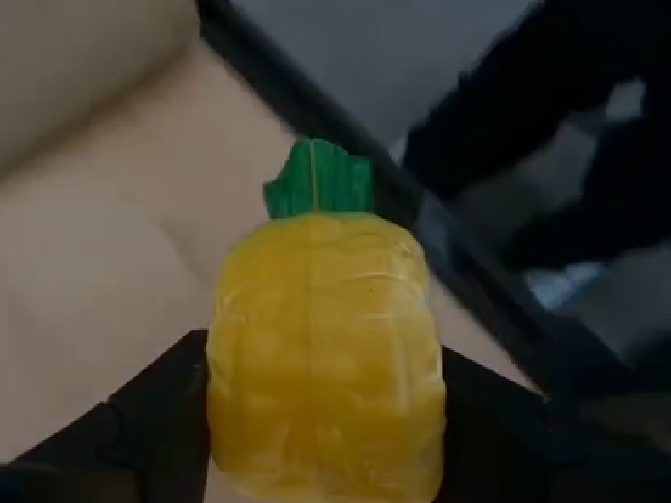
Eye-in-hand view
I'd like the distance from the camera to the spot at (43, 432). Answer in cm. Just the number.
15.2
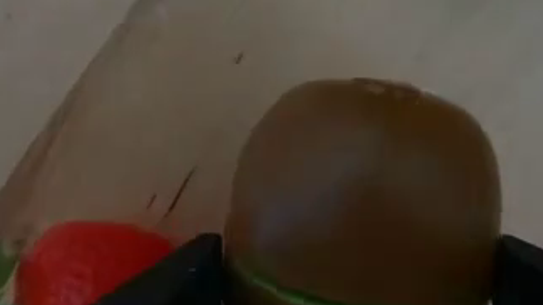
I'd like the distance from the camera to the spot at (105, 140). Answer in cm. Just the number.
12.0
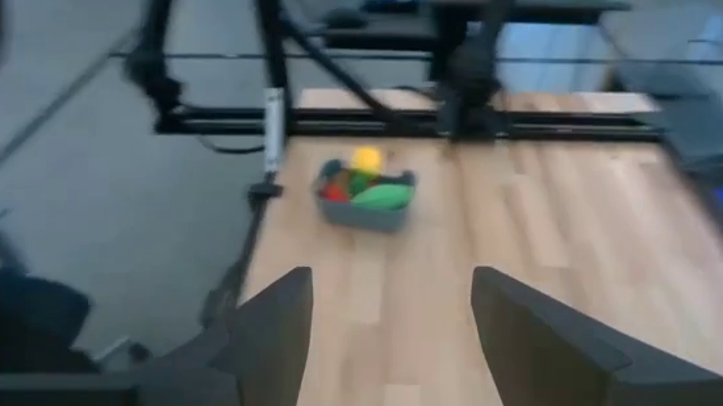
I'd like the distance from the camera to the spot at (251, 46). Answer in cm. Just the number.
292.5
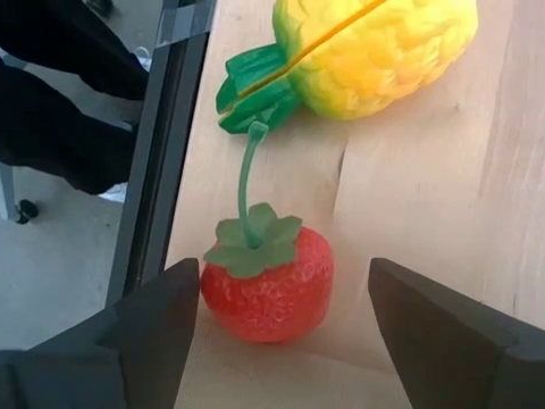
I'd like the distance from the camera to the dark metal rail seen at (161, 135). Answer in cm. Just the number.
13.9
